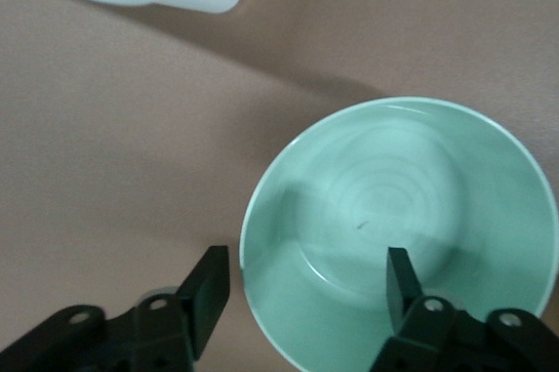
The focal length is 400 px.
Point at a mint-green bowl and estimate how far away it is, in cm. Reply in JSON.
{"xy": [417, 174], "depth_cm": 18.7}
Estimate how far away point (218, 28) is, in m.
0.176
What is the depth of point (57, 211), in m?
0.186
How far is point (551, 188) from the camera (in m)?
0.195
